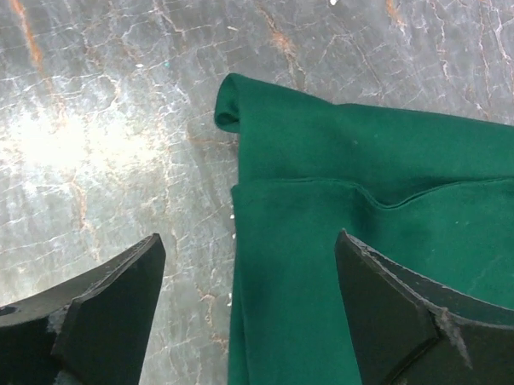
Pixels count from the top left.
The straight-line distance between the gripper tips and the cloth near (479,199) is 0.156 metres.
